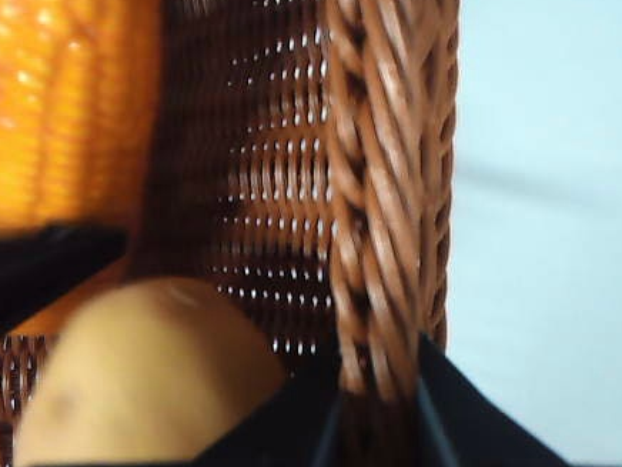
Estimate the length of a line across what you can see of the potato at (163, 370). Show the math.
Real size ≈ 5.0 cm
Edges: (37, 378), (279, 363)
Size in pixels = sqrt((279 - 37)^2 + (378 - 363)^2) = 242 px
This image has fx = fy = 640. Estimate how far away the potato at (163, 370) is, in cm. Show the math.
Distance from the camera = focal length * real size / size in pixels = 640 * 5.0 / 242 = 13.2 cm
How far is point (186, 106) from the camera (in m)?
0.21
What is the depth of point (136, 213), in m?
0.19
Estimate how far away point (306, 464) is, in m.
0.08
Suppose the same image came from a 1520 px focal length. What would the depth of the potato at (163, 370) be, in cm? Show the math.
Distance from the camera = focal length * real size / size in pixels = 1520 * 5.0 / 242 = 31.4 cm
